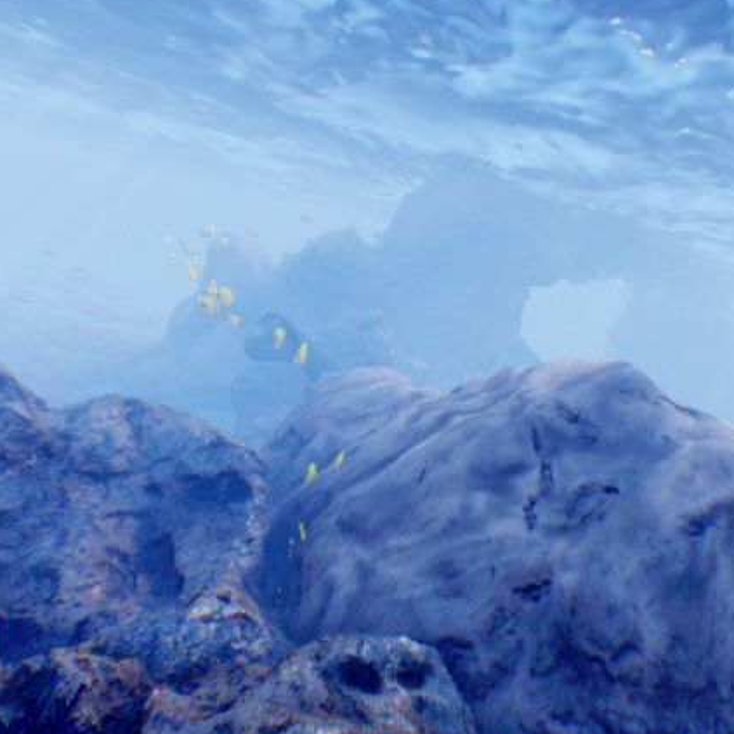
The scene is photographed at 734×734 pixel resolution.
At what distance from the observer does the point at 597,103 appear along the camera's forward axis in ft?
48.9

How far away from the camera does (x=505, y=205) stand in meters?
27.2

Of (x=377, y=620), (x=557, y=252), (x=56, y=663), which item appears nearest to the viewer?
(x=56, y=663)

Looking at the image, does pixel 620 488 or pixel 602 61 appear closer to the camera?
pixel 620 488

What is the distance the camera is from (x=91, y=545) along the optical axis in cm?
592

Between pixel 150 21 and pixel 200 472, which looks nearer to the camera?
pixel 200 472

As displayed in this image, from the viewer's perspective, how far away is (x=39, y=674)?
3596mm

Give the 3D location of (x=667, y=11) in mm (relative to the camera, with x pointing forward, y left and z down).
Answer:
(9953, -6022, -7135)

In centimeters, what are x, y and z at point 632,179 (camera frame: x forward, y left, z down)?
(2091, -1075, -760)

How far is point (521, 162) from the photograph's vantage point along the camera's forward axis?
22564 millimetres

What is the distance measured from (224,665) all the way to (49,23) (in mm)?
25308

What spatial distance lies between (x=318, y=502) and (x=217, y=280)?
21286 mm

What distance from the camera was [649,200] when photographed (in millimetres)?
23120

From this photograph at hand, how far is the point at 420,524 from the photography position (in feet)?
16.9

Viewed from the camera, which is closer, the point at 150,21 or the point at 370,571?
the point at 370,571

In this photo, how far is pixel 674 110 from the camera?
1404 cm

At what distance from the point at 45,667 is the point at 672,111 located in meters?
17.3

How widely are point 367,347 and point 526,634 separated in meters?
18.3

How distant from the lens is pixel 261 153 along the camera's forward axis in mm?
35767

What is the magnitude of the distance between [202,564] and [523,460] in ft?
11.0

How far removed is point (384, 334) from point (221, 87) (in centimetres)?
1281

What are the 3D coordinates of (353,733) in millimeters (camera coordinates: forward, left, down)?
(2954, 48, 1769)

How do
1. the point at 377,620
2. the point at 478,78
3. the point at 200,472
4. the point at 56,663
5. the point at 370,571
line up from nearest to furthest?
the point at 56,663
the point at 377,620
the point at 370,571
the point at 200,472
the point at 478,78
